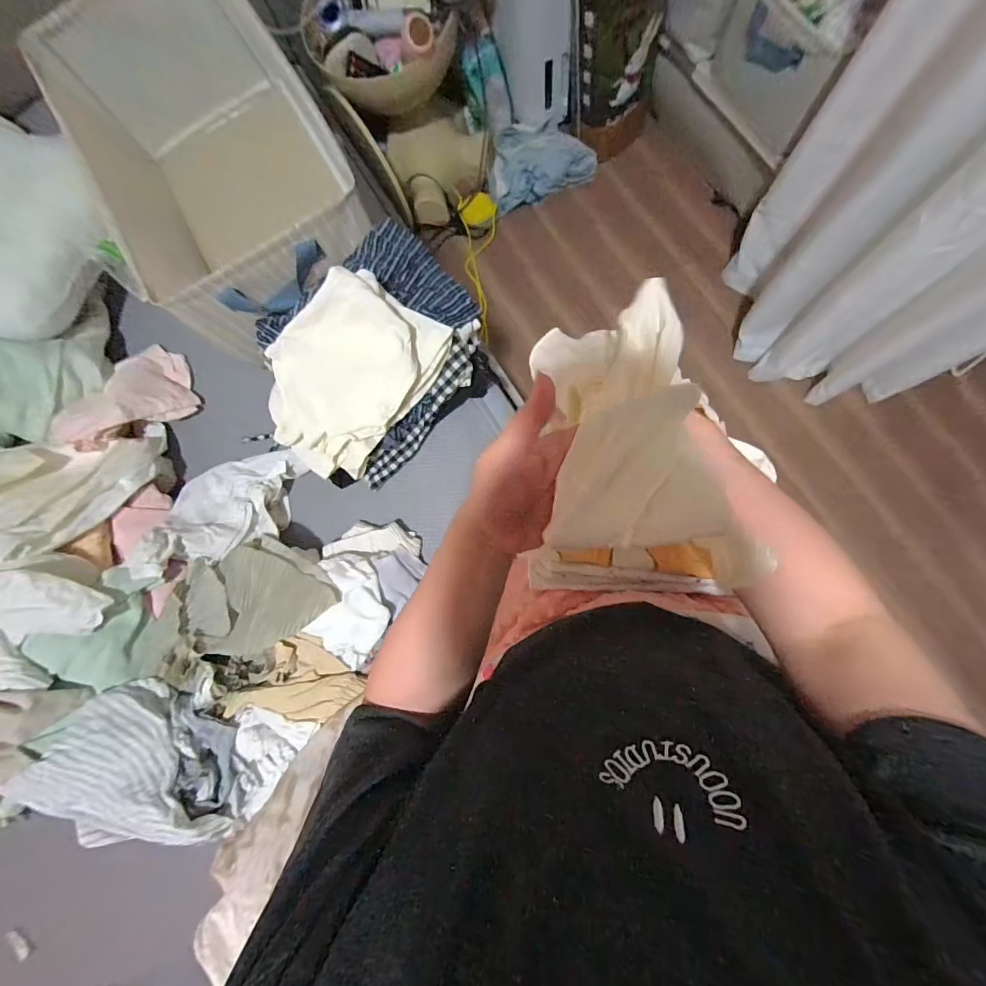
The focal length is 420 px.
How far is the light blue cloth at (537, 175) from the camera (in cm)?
118.9
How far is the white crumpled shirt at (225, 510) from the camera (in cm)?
59.9
